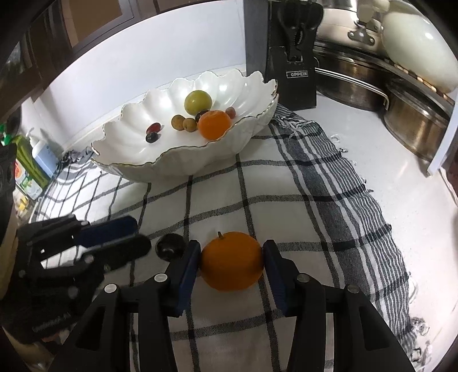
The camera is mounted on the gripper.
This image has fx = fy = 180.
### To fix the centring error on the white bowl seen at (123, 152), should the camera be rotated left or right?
left

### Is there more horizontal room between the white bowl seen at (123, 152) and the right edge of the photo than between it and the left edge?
yes

